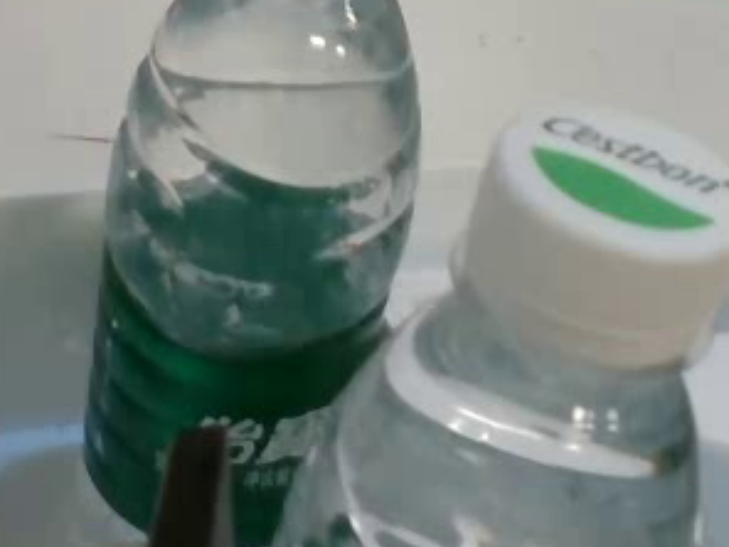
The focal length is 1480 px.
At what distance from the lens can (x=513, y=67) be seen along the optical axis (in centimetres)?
57.8

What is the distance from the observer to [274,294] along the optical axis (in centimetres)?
27.6

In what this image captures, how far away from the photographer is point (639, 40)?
611mm

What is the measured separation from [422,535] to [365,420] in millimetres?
18

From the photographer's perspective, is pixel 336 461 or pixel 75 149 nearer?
pixel 336 461

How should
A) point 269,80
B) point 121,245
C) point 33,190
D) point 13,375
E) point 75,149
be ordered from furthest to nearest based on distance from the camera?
point 75,149 → point 13,375 → point 33,190 → point 121,245 → point 269,80

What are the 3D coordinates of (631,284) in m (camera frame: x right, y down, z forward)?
(0.030, 0.001, 0.170)

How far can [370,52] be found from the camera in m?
0.26

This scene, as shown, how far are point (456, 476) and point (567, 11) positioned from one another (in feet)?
1.50

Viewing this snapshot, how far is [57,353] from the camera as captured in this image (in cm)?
36.5

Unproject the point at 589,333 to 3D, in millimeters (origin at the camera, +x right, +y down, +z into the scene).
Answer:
(26, 7, 176)

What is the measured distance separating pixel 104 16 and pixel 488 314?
0.40 m

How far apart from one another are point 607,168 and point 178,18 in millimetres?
113

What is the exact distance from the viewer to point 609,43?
605mm

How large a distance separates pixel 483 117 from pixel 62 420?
0.23 metres

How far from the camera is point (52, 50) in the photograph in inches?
20.81

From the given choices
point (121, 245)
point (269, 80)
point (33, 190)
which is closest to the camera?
point (269, 80)

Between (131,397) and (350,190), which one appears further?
(131,397)

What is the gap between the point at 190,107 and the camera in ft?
0.86

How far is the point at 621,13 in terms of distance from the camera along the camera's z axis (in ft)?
2.06

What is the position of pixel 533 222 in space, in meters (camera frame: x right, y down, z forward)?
(0.019, -0.006, 0.171)

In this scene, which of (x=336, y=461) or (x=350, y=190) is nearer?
(x=336, y=461)

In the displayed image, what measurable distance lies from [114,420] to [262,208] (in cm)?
7.1
